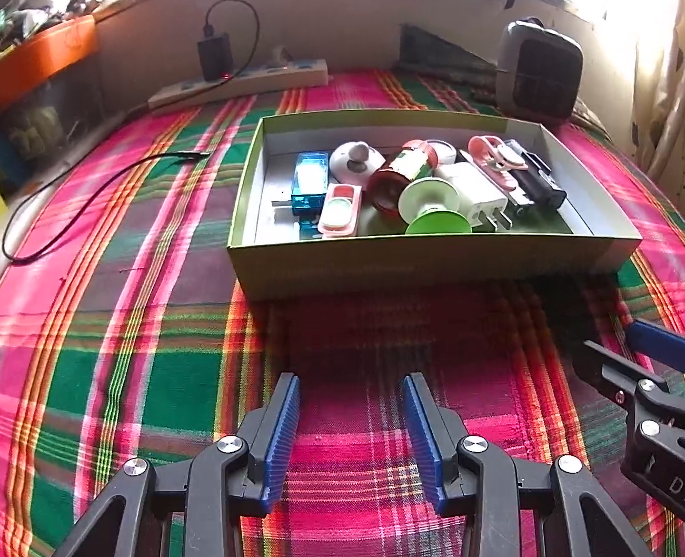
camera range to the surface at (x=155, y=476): 6.3 cm.
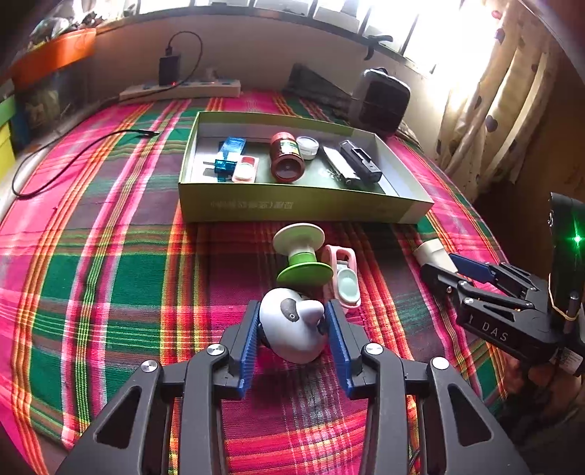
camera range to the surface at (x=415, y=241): 21.2 cm.
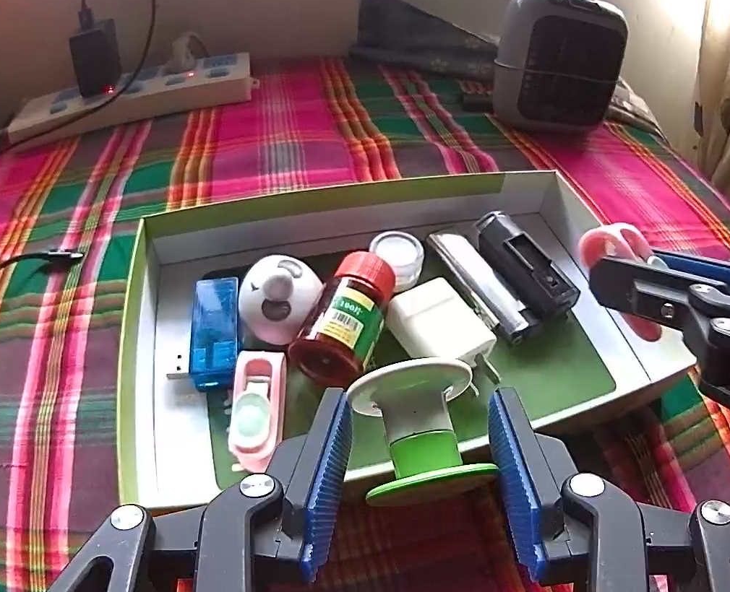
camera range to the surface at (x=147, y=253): 21.0 cm.
